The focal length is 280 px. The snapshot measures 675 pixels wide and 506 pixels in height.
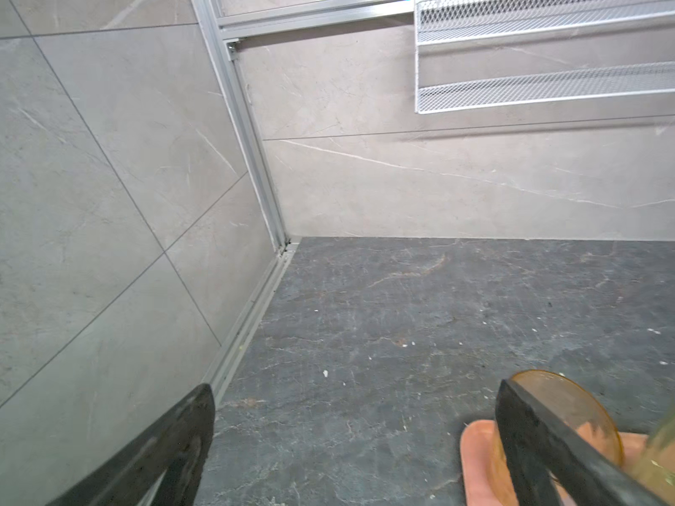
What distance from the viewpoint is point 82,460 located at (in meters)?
0.35

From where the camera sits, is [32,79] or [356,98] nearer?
[32,79]

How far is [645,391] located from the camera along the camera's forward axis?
34.1cm

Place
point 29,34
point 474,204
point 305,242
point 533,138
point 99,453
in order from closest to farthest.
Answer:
point 29,34
point 99,453
point 533,138
point 474,204
point 305,242

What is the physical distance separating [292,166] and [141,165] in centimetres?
30.6

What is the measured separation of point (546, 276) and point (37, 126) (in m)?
0.73

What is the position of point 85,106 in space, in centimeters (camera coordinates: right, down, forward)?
(-28.6, -15.8, 33.8)

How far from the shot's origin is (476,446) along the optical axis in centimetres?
33.2

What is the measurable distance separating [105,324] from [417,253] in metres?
0.52

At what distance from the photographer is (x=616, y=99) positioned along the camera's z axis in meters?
0.43

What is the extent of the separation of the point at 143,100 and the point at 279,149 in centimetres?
27.0

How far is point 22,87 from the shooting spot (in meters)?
0.29

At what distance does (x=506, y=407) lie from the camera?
0.275 feet

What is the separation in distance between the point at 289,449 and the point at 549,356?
379 mm

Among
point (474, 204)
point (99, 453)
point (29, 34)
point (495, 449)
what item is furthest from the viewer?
point (474, 204)

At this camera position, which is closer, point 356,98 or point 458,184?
point 356,98

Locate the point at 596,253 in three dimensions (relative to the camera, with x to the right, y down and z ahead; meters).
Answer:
(0.508, 0.000, 0.520)

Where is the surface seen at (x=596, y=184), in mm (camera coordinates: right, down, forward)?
(502, -125, 510)

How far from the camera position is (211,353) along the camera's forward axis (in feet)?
1.80

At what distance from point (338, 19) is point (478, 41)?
0.767ft

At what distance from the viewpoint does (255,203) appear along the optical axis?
0.67 metres

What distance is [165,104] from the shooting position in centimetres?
43.5

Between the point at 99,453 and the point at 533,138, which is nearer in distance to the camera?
the point at 99,453
